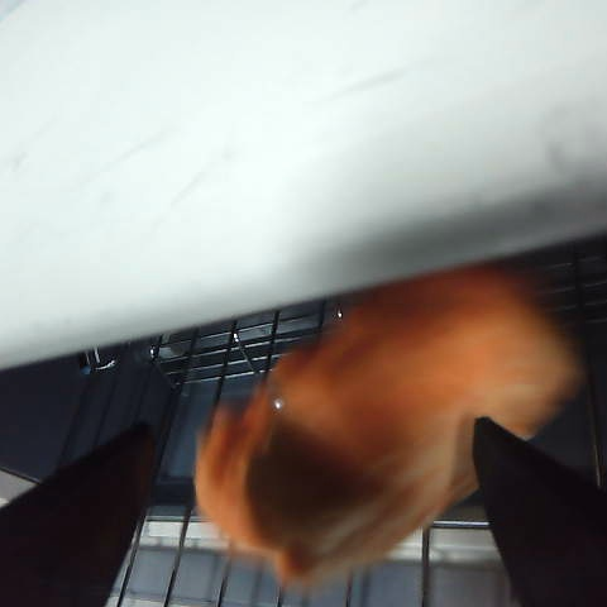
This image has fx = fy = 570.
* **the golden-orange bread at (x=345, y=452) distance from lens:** 5.2in
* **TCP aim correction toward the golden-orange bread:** right by 0.3in and down by 0.3in
